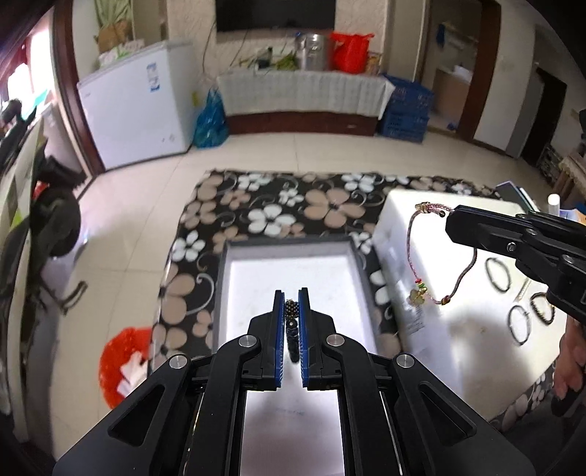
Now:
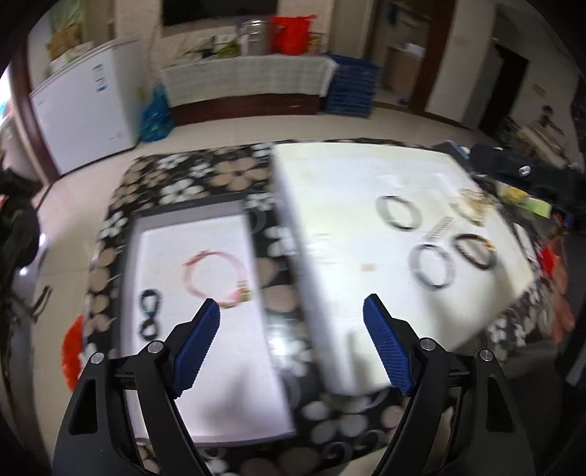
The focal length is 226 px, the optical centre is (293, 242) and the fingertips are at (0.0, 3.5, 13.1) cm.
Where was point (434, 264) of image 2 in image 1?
[520, 322]
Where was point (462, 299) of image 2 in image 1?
[536, 353]
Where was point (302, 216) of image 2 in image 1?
[426, 272]
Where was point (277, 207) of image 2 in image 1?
[377, 250]
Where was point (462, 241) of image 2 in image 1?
[536, 299]
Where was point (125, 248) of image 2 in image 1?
[213, 279]
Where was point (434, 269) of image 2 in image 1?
[520, 327]
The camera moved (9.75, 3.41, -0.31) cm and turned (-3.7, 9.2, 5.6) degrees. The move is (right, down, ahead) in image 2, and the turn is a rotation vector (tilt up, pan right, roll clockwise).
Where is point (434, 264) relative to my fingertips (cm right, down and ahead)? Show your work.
Same point in image 1: (520, 322)
Lens distortion: too large to triangulate
Depth by eye ≈ 18.4 cm
Right of the camera ≈ 13.5 cm
Down from the camera ≈ 2.1 cm
Offset = (right, down, depth) - fingertips = (13.5, 2.1, 18.4) - (0.0, 3.5, 13.1) = (13.5, -1.4, 5.3) cm
Between the fingers? no
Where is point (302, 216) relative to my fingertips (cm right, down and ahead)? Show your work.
Same point in image 1: (426, 272)
Lens distortion: too large to triangulate
Depth by eye ≈ 20.4 cm
Right of the camera = (x - centre x) · depth / focal length = (302 - 293) · 20.4 / 226 = 0.8 cm
Down from the camera = (y - centre y) · depth / focal length = (216 - 242) · 20.4 / 226 = -2.3 cm
Offset = (right, down, depth) - fingertips = (0.8, -2.3, 20.4) - (0.0, 3.5, 13.1) = (0.8, -5.8, 7.3) cm
Between the fingers? no
